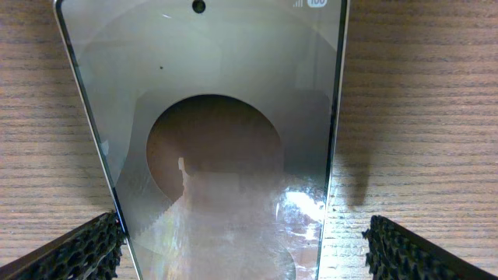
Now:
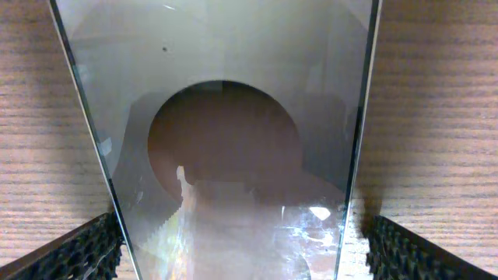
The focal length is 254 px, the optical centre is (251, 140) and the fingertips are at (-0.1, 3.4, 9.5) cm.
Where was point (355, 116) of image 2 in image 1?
[329, 123]
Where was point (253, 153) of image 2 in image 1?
[241, 157]
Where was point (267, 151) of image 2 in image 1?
[254, 155]
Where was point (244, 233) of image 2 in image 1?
[234, 229]
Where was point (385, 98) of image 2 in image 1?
[357, 107]
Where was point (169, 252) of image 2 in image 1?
[166, 248]
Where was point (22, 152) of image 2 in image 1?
[30, 159]
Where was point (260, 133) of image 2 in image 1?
[247, 139]
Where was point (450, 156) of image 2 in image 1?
[417, 158]
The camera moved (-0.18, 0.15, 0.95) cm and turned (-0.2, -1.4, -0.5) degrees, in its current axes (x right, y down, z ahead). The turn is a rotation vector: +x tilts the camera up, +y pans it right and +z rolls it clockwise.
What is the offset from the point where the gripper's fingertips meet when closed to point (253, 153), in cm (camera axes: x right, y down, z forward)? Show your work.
Same point in image 1: (241, 157)
Lens distortion: small
Corrected for the turn = (241, 157) rotated by (0.2, 1.4, 0.5) degrees = (247, 156)
Disparity in x = 247 - 253 = -6 px, too small to triangulate
Depth ≈ 8.3 cm
Right of the camera = (x - centre x) × depth / focal length = (253 - 251) × 8.3 / 254 = 0.1 cm
Down from the camera = (y - centre y) × depth / focal length = (153 - 140) × 8.3 / 254 = 0.4 cm
Offset = (right, down, depth) - fingertips = (0.1, 0.4, 8.3) - (-0.1, 3.4, 9.5) = (0.2, -3.0, -1.2) cm
Would closing now pinch that exact spot? no
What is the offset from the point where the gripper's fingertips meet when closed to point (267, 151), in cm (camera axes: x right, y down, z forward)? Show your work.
Same point in image 1: (254, 155)
Lens distortion: small
Corrected for the turn = (254, 155) rotated by (0.2, 1.4, 0.5) degrees = (260, 154)
Disparity in x = 260 - 267 = -7 px, too small to triangulate
Depth ≈ 8.3 cm
Right of the camera = (x - centre x) × depth / focal length = (267 - 251) × 8.3 / 254 = 0.5 cm
Down from the camera = (y - centre y) × depth / focal length = (151 - 140) × 8.3 / 254 = 0.4 cm
Offset = (right, down, depth) - fingertips = (0.5, 0.4, 8.3) - (-0.1, 3.4, 9.5) = (0.6, -3.0, -1.2) cm
Would closing now pinch that exact spot? no
